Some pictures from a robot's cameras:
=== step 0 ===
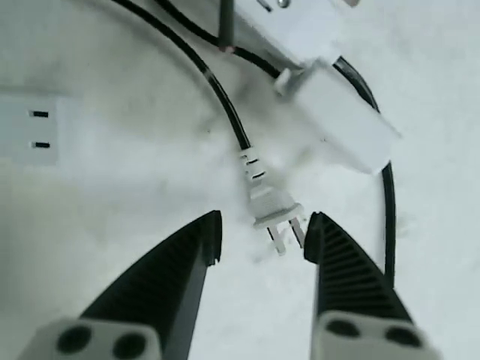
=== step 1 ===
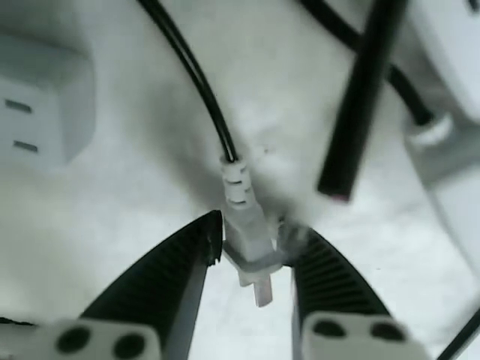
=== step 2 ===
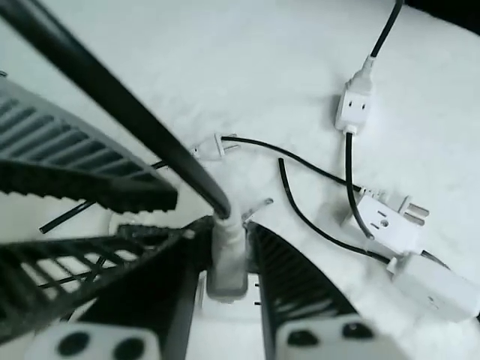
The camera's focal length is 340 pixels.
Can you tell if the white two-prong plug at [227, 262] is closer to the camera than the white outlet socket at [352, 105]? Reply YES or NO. YES
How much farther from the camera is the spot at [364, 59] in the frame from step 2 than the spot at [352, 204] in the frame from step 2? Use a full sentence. The extra depth of the spot at [364, 59] in the frame from step 2 over the spot at [352, 204] in the frame from step 2 is 0.104 meters.
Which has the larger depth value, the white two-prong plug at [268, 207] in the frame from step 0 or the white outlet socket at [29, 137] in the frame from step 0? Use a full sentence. When the white two-prong plug at [268, 207] in the frame from step 0 and the white outlet socket at [29, 137] in the frame from step 0 are compared by camera distance, the farther is the white two-prong plug.
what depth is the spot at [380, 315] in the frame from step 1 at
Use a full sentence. The distance between the lens and the spot at [380, 315] in the frame from step 1 is 0.081 meters.
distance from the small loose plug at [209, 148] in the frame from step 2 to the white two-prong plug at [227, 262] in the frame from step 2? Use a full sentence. Between the small loose plug at [209, 148] in the frame from step 2 and the white two-prong plug at [227, 262] in the frame from step 2, the distance is 0.182 meters.
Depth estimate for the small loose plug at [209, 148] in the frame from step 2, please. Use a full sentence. The small loose plug at [209, 148] in the frame from step 2 lies at roughly 0.291 meters from the camera.
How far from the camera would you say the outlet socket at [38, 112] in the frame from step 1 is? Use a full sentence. Along the camera's viewing axis, the outlet socket at [38, 112] in the frame from step 1 is 0.086 meters out.
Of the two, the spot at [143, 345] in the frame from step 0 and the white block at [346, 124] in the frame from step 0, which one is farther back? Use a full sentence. Ranking the spot at [143, 345] in the frame from step 0 and the white block at [346, 124] in the frame from step 0 by depth, the farther comes out as the white block at [346, 124] in the frame from step 0.
